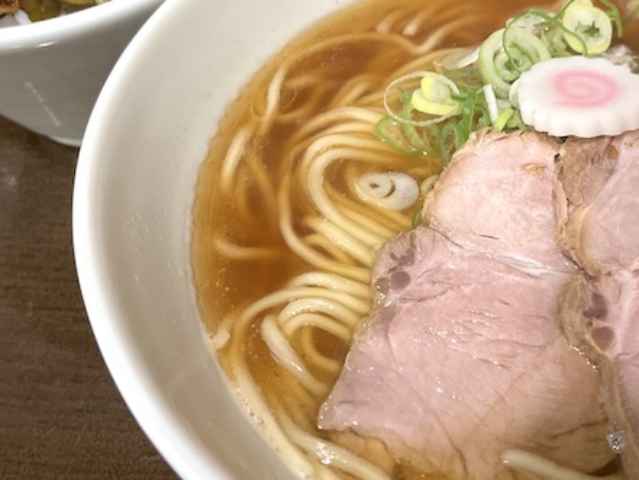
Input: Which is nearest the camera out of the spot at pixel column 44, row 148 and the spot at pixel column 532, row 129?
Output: The spot at pixel column 532, row 129.
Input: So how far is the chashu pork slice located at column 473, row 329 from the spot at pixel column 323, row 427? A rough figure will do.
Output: Roughly 0.04 meters.
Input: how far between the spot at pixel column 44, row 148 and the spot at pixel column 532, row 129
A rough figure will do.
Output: Roughly 0.15 meters.
